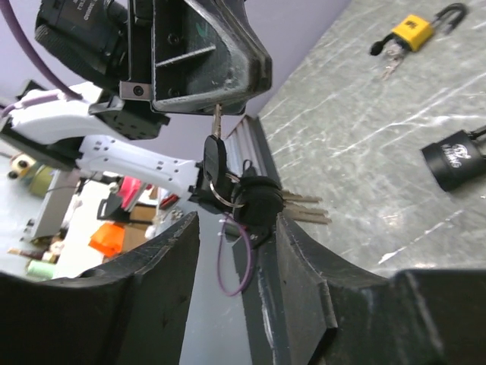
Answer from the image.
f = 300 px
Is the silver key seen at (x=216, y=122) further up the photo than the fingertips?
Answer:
Yes.
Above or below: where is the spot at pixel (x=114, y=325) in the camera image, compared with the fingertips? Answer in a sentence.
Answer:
In the camera image, the spot at pixel (x=114, y=325) is below the fingertips.
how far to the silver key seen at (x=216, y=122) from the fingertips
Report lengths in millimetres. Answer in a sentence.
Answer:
Right now, the silver key seen at (x=216, y=122) is 52 millimetres from the gripper tips.
